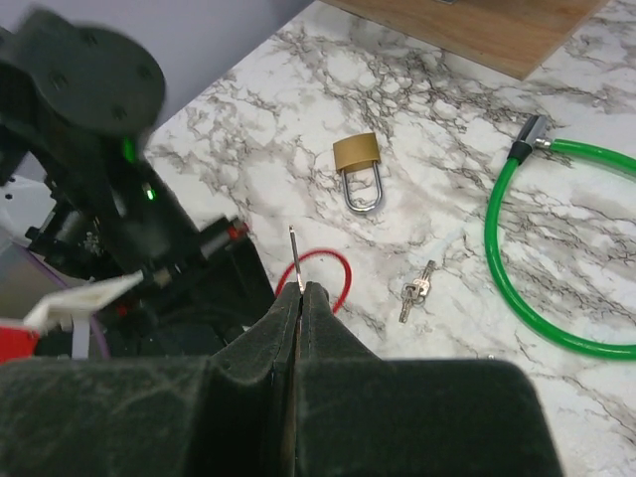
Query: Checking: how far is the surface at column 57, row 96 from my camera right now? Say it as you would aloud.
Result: one hundred seventy-five millimetres
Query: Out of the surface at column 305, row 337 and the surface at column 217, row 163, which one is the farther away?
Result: the surface at column 217, row 163
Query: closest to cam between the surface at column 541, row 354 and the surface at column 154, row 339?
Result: the surface at column 541, row 354
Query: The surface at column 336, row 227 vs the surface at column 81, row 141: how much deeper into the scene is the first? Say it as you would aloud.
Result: two hundred seventy-eight millimetres
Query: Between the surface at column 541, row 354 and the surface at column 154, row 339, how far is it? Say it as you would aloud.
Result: four hundred seventeen millimetres
